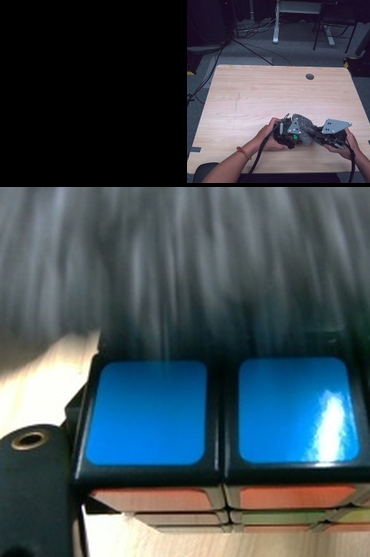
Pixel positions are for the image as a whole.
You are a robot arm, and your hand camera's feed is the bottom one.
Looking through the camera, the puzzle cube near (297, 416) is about 2.4 in away.
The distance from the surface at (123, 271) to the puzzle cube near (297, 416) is 1.5 in.
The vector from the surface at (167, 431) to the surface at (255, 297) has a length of 1.1 in.
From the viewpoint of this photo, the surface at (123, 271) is 2.5 in away.
